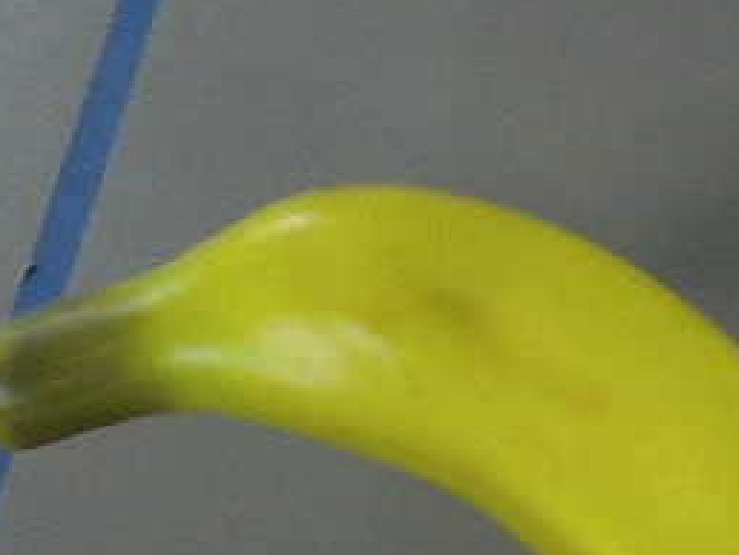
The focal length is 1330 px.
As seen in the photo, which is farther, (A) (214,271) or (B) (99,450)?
(B) (99,450)

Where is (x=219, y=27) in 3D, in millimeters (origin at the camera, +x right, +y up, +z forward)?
(-35, 59, 326)

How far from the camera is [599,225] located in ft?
0.94

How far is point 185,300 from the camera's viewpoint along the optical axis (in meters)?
0.18

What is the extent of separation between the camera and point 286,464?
0.908 ft

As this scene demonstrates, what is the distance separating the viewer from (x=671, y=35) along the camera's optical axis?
0.996 ft

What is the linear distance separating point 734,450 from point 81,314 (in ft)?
0.28

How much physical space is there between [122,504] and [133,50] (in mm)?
111

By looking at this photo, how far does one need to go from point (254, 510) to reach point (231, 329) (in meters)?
0.11

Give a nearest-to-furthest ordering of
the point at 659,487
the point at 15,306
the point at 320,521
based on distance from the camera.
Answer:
the point at 659,487 → the point at 320,521 → the point at 15,306

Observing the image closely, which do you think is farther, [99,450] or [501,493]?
[99,450]

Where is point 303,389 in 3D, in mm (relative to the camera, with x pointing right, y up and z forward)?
(-8, -14, 174)

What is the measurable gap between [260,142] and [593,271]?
148 mm

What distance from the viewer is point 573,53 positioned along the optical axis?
306mm

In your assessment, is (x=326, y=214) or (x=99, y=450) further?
(x=99, y=450)

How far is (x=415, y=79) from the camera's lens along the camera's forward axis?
311 millimetres

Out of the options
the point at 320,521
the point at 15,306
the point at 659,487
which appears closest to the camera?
the point at 659,487

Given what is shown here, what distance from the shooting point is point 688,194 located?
28.6 centimetres

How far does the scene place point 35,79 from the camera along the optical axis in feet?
1.08

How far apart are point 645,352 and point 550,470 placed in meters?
0.02

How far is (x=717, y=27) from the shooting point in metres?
0.30

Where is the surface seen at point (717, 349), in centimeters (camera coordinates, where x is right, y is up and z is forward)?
(4.6, -1.0, 17.4)

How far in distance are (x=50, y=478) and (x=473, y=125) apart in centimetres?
11.7
